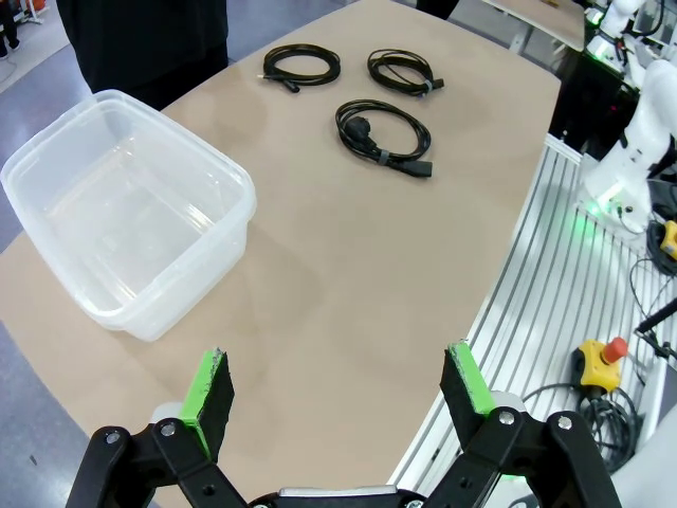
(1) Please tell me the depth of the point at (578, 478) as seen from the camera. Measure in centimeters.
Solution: 7.0 cm.
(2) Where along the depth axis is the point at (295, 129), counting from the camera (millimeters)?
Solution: 587 mm.
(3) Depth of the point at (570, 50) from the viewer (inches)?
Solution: 60.5 in.
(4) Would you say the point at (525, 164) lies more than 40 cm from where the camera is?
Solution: Yes.
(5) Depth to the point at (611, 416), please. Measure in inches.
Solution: 20.4 in.
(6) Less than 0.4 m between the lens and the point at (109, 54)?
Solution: No.
